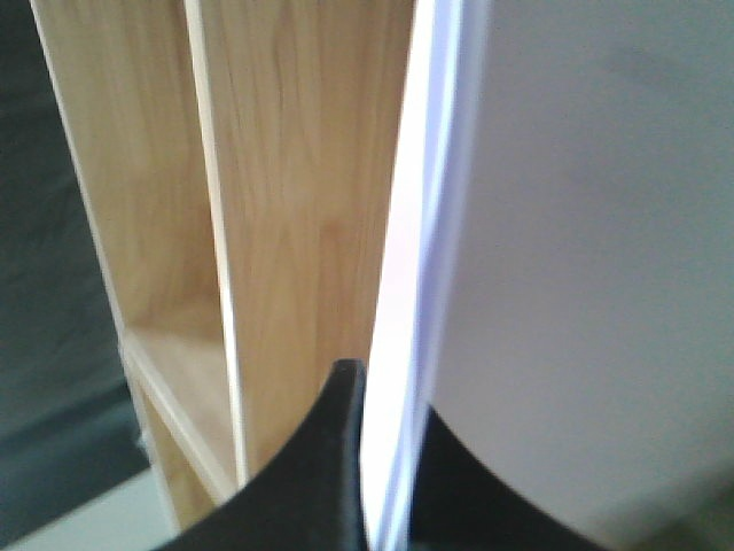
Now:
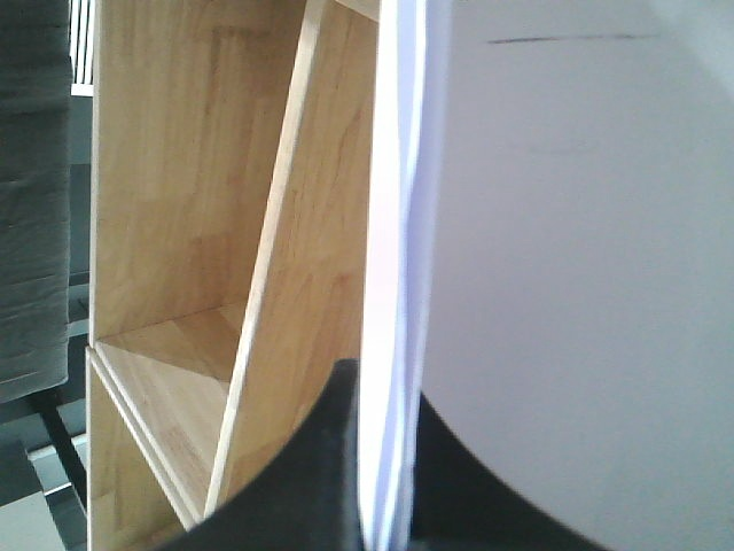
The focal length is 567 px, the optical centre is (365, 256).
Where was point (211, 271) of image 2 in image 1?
hidden
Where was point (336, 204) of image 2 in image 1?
[294, 135]
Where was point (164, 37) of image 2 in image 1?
out of view
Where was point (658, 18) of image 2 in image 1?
out of view
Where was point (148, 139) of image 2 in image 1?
[121, 104]
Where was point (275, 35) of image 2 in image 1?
out of view
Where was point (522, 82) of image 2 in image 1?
out of view
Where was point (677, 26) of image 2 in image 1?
out of view
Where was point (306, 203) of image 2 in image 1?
[250, 139]
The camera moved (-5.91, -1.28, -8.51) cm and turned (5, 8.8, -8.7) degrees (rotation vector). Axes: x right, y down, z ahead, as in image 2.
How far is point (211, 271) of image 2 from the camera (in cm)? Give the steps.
In image 1: hidden, so can't triangulate
Depth by eye: about 71.7 cm
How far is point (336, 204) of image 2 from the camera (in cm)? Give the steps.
In image 1: (294, 135)
Lens distortion: small
Without the rotation = (294, 135) rotated by (-5, -8.8, 8.7) degrees = (221, 167)
Shift in x = 221 - 336 = -115 px
Pixels from centre = 221 - 365 = -144 px
Depth = (focal length * move right - pixels from centre * move ahead) / shift = (567 * (-5.91) - (-144) * (-8.51)) / (-115) = (-3350.97 - 1225.44) / (-115) = -4576.41 / (-115) = 39.8 cm
